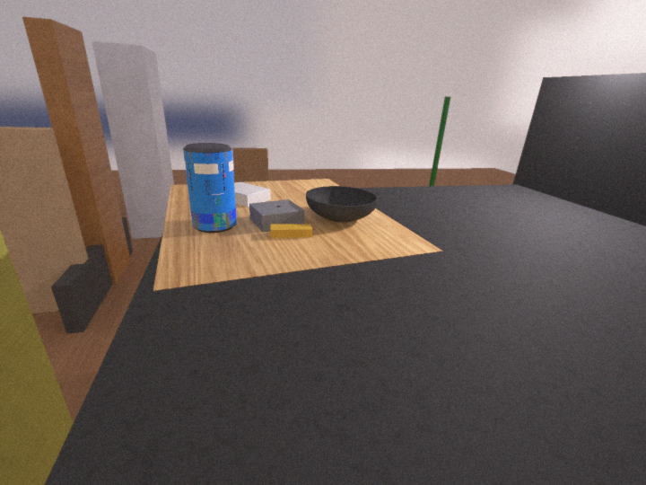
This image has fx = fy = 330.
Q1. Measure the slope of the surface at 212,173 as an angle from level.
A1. 90 degrees.

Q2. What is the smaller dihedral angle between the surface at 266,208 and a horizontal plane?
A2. 0 degrees.

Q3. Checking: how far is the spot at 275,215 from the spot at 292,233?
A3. 4.2 centimetres.

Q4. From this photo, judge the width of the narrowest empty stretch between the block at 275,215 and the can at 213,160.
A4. 2.6 centimetres.

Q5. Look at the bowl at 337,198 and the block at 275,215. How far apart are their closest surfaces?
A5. 1.7 centimetres.

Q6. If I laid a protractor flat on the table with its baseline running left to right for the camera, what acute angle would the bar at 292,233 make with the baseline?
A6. 9 degrees.

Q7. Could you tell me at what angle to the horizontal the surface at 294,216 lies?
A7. 89 degrees.

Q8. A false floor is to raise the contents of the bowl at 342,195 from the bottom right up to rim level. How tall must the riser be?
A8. 3.7 centimetres.

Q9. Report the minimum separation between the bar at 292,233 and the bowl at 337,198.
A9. 3.2 centimetres.

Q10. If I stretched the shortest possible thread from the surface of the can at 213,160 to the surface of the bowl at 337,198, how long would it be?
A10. 11.6 centimetres.

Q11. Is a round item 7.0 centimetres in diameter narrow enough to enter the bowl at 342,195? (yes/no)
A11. Yes.

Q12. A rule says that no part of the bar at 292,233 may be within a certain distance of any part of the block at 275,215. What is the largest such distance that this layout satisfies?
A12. 0.4 centimetres.

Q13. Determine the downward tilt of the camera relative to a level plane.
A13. 24 degrees.

